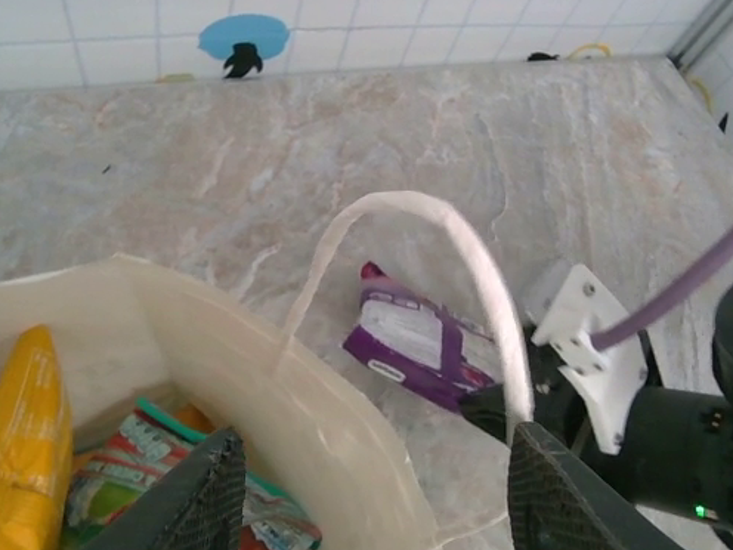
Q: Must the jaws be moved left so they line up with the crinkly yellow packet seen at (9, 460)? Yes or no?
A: yes
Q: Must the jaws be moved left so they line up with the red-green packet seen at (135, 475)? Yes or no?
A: yes
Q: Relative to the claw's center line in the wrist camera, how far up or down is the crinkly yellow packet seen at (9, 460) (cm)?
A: 7.8 cm down
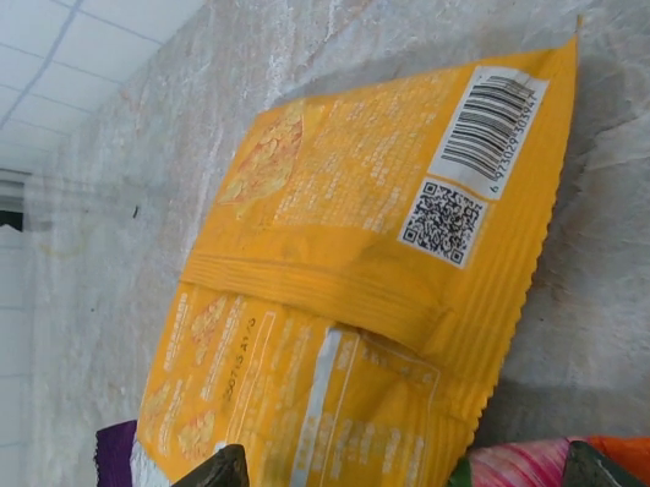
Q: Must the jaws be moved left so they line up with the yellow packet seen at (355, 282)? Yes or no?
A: yes
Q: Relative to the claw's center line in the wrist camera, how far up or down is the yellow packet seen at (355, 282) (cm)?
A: 3.1 cm up
